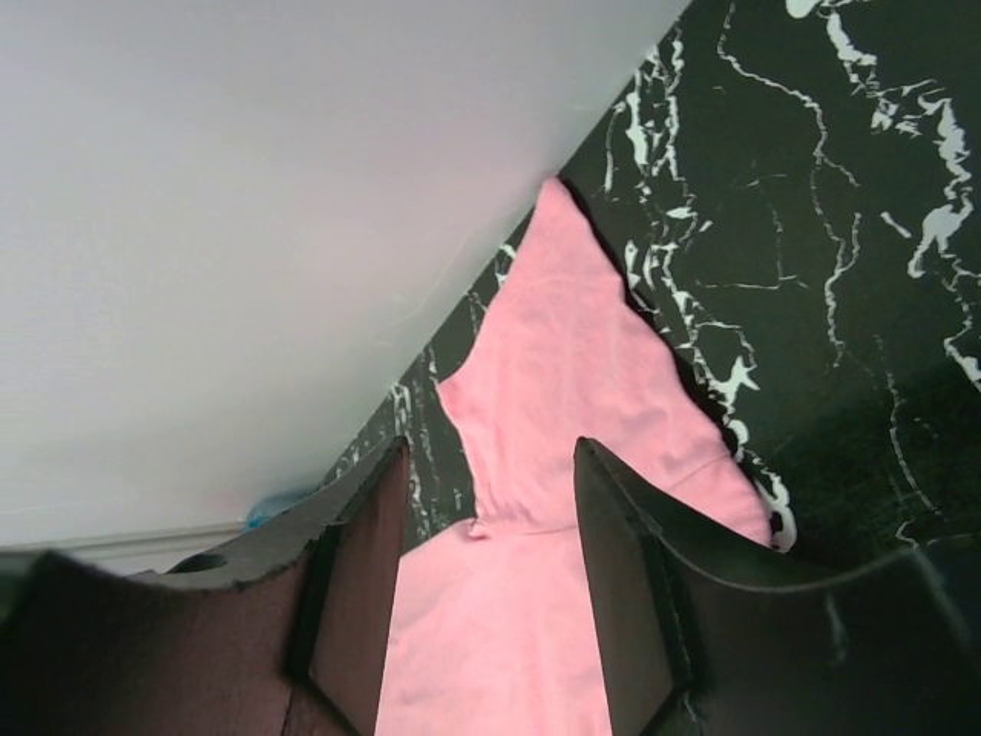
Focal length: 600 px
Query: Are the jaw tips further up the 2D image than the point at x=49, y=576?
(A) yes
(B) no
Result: A
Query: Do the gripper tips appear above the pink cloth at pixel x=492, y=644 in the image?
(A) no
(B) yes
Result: B
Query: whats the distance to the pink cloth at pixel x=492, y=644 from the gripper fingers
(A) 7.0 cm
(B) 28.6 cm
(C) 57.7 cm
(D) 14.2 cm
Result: B
